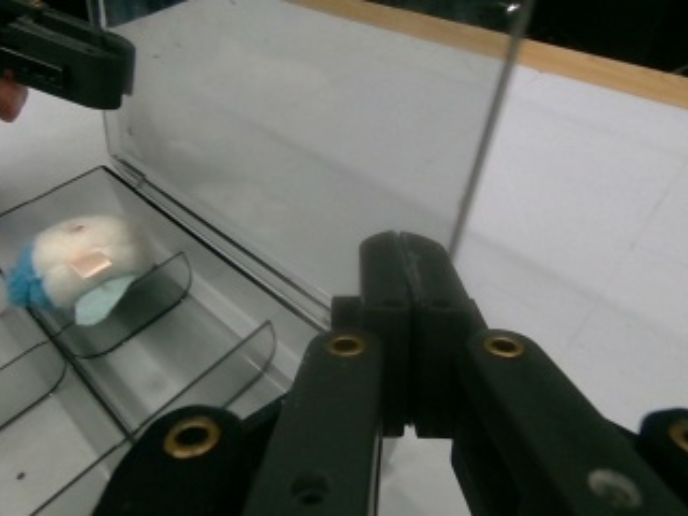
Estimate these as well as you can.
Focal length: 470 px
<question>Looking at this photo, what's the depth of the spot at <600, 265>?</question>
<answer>About 0.217 m</answer>
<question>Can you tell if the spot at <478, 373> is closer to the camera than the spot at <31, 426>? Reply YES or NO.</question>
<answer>YES</answer>
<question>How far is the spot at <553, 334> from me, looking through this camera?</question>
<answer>About 0.192 m</answer>
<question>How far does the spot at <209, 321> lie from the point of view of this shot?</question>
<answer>About 0.210 m</answer>
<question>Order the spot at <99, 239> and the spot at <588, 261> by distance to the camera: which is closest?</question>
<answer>The spot at <99, 239></answer>
